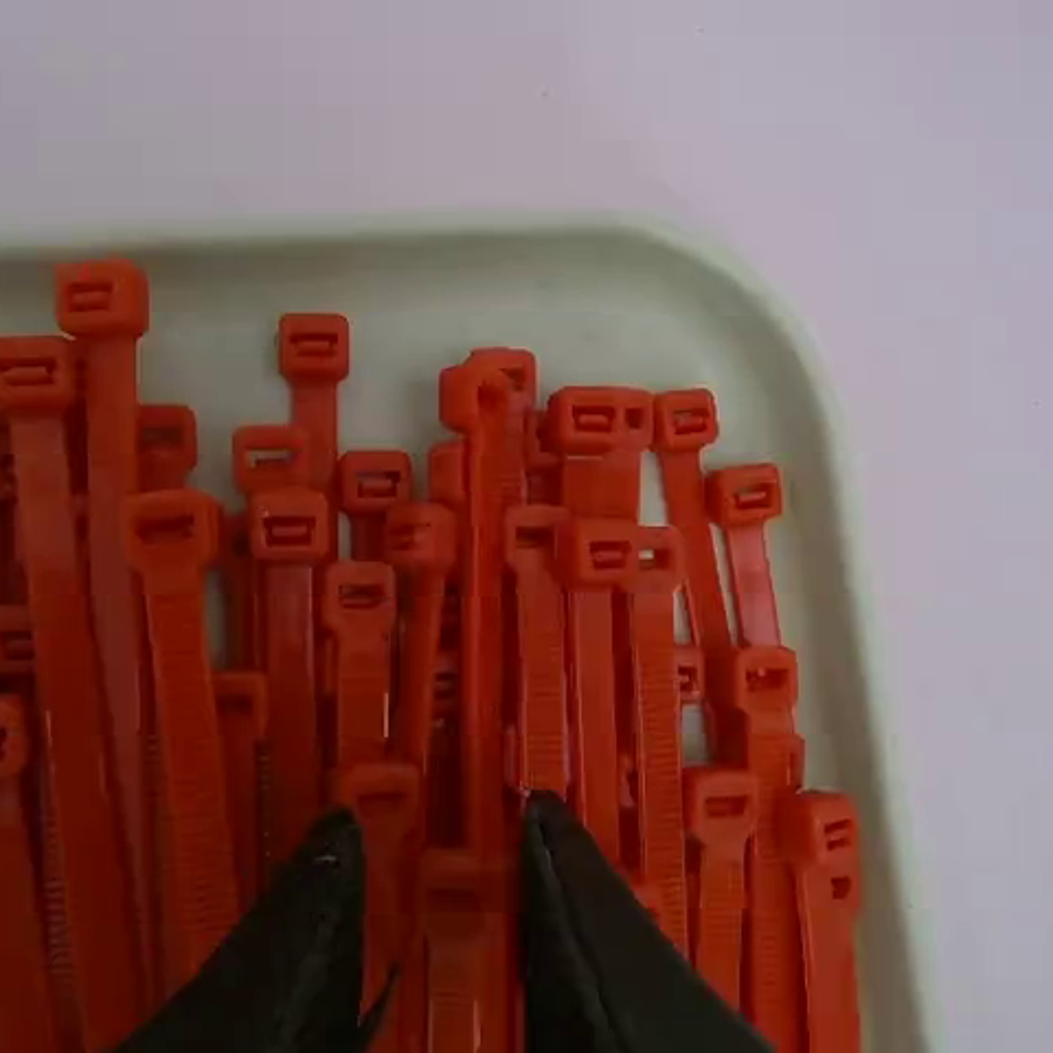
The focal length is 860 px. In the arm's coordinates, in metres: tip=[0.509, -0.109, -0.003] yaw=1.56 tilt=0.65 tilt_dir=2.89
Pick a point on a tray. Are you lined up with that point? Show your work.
Tray: pixel (610, 306)
Where the gripper would land if lowered straight down: (434, 832)
Gap right in the picture ≈ 0.026 m
Gap up in the picture ≈ 0.071 m
Picture right, in the arm's axes = (cos(yaw), sin(yaw)) = (cos(1.56), sin(1.56)) = (0.011, 1.000)
Picture up, in the arm's axes = (-sin(yaw), cos(yaw)) = (-1.000, 0.011)
Move = gap right × picture right + gap up × picture up = 0.026 × (0.011, 1.000) + 0.071 × (-1.000, 0.011) = (-0.071, 0.027) m
Target = tip + move = (0.509, -0.109) + (-0.071, 0.027) = (0.438, -0.082) m
Length of the move = √((-0.071)² + 0.027²) = 0.076 m
Lined up (within 0.02 m)? 0.076 ≥ 0.02, so no
